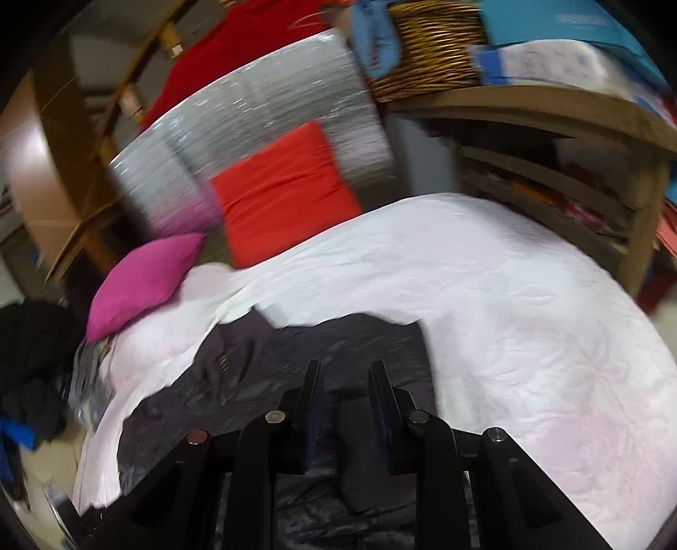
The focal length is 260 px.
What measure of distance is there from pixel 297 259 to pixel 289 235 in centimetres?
13.8

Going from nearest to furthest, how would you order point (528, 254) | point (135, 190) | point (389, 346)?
point (389, 346) < point (528, 254) < point (135, 190)

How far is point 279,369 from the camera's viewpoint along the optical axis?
0.310 metres

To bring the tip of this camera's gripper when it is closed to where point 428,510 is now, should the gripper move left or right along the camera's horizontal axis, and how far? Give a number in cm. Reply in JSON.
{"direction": "right", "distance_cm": 1.8}

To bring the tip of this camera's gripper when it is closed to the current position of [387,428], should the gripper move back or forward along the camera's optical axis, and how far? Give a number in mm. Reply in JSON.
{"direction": "back", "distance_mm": 52}

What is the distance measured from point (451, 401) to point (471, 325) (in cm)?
9.5

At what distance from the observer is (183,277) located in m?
0.598

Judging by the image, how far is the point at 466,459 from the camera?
6.3 centimetres

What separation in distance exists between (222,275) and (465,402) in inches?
23.93

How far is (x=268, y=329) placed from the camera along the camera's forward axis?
0.381 m

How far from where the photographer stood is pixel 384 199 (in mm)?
914

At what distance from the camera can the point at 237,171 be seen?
723mm

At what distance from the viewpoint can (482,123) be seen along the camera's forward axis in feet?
2.011

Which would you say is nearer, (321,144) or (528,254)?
(528,254)

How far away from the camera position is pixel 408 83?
0.395 m

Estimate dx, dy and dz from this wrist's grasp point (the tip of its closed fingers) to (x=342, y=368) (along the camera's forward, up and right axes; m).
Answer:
(0.139, -0.038, -0.002)

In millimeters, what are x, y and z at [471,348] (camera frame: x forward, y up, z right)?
(257, -55, 139)

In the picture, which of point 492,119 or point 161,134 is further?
point 161,134

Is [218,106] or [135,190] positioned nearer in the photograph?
[218,106]

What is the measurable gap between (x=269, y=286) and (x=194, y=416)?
29.8 cm

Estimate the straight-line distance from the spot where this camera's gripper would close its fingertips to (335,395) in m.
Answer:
0.126

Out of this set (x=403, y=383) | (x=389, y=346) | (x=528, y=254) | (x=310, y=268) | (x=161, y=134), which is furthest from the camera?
(x=161, y=134)

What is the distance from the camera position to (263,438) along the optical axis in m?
0.066

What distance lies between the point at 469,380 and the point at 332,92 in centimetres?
85.5

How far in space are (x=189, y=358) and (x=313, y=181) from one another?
0.554 meters

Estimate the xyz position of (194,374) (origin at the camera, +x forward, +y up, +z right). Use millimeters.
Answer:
(367, -126, -245)

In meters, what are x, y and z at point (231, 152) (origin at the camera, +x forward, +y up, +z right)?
(0.723, 0.489, -0.377)
